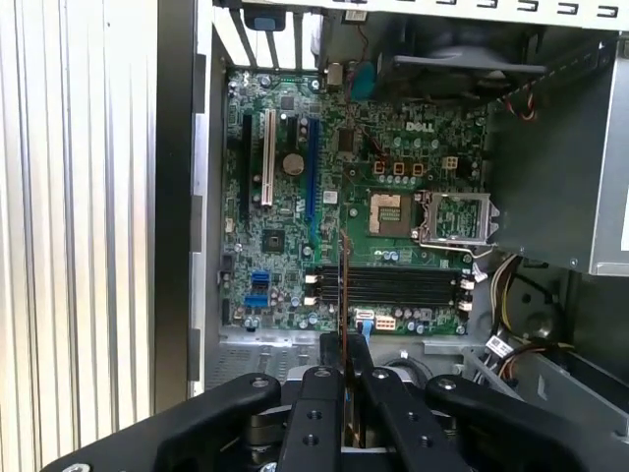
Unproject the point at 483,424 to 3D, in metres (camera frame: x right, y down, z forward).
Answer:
(0.040, 0.044, 0.093)

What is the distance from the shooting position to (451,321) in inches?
15.21

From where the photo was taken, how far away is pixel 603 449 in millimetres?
76

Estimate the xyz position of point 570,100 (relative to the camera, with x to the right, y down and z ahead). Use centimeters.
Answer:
(17.3, -9.4, 26.0)

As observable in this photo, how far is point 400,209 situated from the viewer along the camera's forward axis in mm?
370

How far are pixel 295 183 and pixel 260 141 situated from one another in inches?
1.95

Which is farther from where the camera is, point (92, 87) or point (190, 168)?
point (92, 87)

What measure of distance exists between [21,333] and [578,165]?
511 millimetres

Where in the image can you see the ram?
(343, 285)

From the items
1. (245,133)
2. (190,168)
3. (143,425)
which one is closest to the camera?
(143,425)

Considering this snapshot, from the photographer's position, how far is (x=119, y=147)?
37.1 cm

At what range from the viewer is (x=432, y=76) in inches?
9.98

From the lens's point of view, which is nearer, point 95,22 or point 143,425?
point 143,425

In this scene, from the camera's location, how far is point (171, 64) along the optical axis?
20.3 cm

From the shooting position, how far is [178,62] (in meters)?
0.203

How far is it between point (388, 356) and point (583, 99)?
27.9 centimetres

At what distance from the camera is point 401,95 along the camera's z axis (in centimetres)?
29.9

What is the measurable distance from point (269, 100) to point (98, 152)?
0.173 meters
